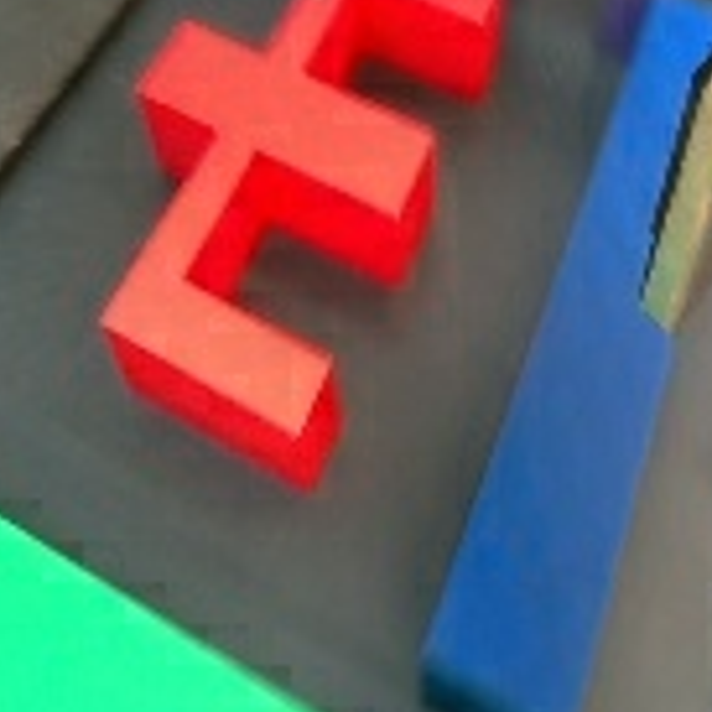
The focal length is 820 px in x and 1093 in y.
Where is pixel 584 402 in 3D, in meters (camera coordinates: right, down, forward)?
(0.062, 0.010, 0.218)

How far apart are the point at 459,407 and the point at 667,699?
0.088 meters

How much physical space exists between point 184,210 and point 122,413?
0.172ft

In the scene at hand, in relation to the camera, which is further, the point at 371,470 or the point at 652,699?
the point at 371,470

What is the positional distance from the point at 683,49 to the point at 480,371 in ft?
0.365

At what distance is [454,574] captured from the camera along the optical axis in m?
0.203

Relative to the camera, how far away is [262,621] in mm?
240

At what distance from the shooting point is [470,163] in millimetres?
301

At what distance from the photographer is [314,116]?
275 millimetres

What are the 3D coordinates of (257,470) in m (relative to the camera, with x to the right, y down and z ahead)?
(-0.030, 0.026, 0.259)

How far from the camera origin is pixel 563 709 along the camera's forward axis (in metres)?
0.189

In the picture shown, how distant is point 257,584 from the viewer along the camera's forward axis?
0.244m

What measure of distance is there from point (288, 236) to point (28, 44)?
0.382 feet

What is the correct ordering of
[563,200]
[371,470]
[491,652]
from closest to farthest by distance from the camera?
[491,652]
[371,470]
[563,200]

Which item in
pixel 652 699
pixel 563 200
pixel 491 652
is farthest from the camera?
pixel 563 200

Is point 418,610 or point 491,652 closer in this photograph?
point 491,652

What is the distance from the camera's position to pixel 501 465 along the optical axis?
0.213 m

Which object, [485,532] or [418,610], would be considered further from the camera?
[418,610]

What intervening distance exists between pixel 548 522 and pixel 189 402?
11.2 cm

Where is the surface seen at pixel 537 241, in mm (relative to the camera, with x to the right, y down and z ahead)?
(65, -31, 285)

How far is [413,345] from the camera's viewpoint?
272 millimetres

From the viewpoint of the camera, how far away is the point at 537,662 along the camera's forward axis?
0.193m

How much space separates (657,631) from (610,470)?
0.151 feet
